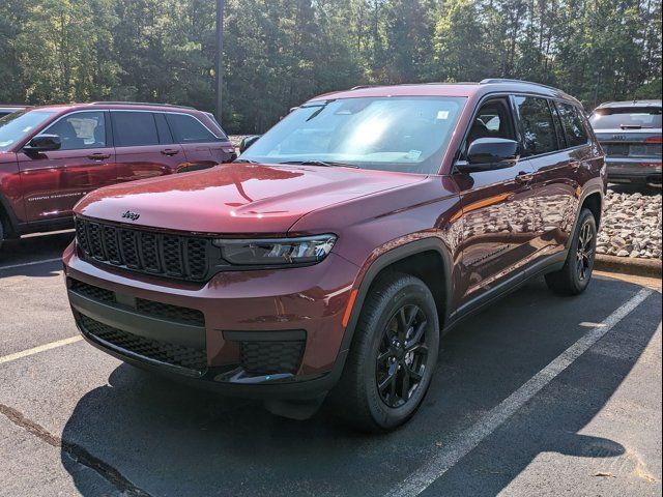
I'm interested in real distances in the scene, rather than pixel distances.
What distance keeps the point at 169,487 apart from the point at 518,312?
3.55 meters

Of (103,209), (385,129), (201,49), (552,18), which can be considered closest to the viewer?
(103,209)

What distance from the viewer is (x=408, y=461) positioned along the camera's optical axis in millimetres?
2850

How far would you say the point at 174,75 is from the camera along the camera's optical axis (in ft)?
151

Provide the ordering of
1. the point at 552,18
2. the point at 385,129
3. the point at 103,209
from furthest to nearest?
1. the point at 552,18
2. the point at 385,129
3. the point at 103,209

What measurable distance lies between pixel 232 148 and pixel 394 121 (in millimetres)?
5667

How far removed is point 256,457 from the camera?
9.34ft

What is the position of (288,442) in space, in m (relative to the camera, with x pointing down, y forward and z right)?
(0.98, 2.99, -0.22)

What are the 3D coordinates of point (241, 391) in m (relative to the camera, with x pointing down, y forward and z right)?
(0.62, 2.58, -0.39)

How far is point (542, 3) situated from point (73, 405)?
49.1m

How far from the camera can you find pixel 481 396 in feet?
11.7

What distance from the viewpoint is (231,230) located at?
2541 mm

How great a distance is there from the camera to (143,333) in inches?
108

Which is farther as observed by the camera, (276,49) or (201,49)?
(276,49)

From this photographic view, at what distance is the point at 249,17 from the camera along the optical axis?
54.7 m

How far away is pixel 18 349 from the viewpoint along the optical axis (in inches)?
161

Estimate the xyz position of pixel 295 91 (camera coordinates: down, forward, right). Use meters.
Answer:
(-15.97, 60.25, -3.64)

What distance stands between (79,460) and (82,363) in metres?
1.23

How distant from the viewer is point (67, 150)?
23.5ft

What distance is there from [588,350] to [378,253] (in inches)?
92.6

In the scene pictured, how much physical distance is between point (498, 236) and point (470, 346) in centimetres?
94

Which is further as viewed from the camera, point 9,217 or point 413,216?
point 9,217

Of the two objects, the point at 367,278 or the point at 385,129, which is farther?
the point at 385,129
